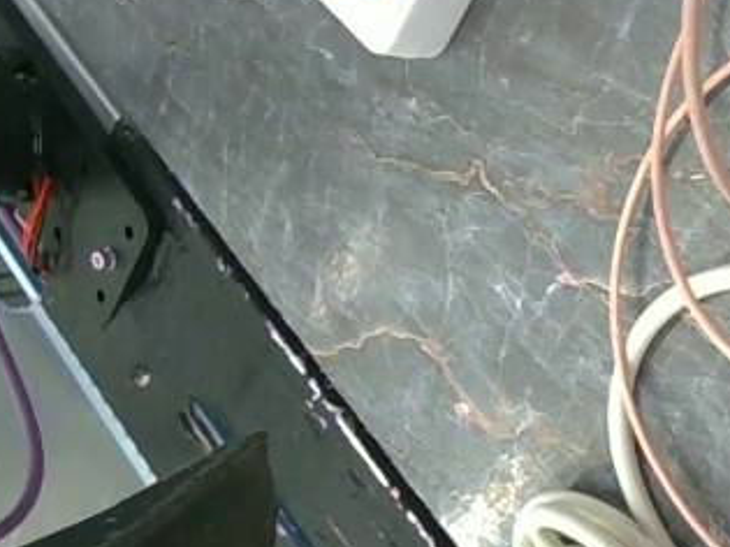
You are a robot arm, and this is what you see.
Q: Estimate depth: point (193, 246).
A: Looks like 44.0 cm.
Q: Estimate depth: point (54, 82).
A: Looks like 48.4 cm.
Q: Estimate depth: point (705, 263).
A: Looks like 27.4 cm.
Q: Estimate depth: point (316, 26).
A: Looks like 37.4 cm.
Q: Estimate depth: point (45, 325).
A: Looks like 53.4 cm.
